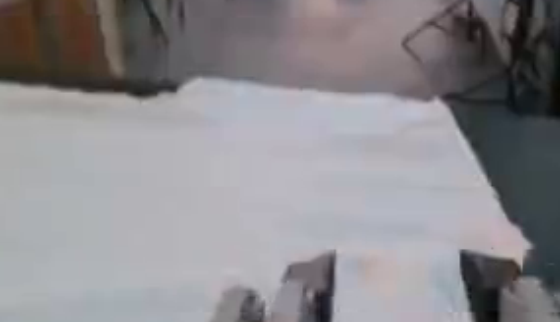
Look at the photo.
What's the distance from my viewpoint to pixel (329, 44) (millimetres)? 3354 mm
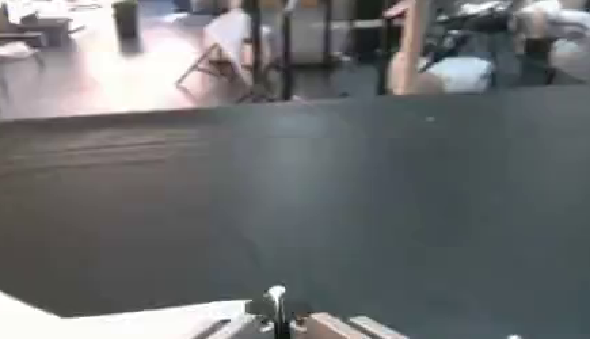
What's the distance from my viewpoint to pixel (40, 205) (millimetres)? 307 mm
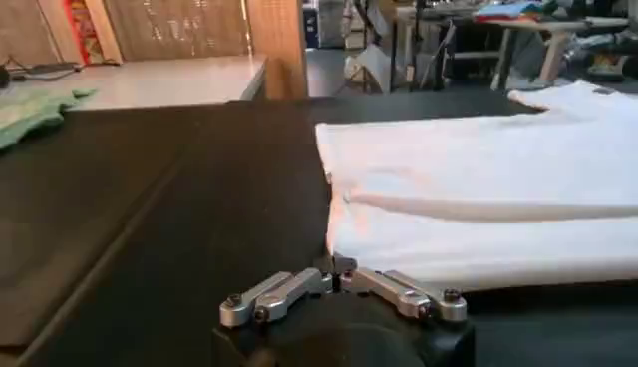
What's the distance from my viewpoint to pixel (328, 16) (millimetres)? 6249 mm
